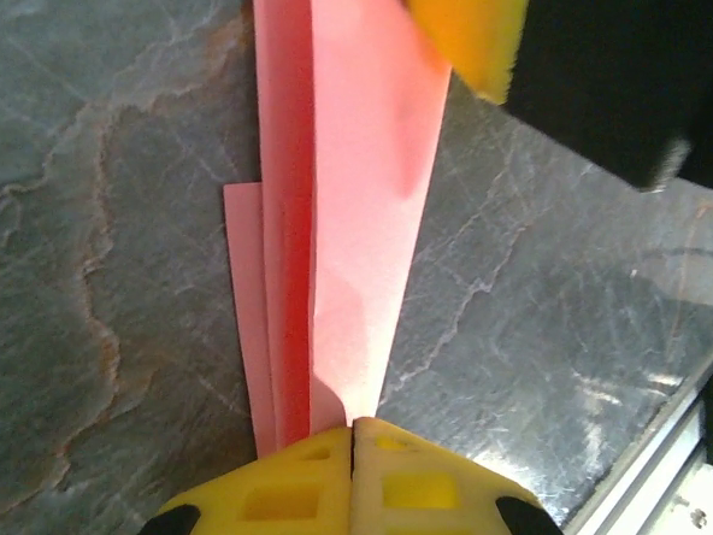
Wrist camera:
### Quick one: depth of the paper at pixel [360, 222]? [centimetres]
The camera is 9.9 cm from the paper at pixel [360, 222].

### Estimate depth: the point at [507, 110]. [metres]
I'd say 0.090 m.

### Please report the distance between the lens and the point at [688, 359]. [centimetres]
Estimated at 23.6 cm.

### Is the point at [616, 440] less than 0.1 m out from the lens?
no

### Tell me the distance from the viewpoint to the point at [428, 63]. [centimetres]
10.3 cm, roughly.

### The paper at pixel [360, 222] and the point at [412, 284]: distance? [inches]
0.9 in

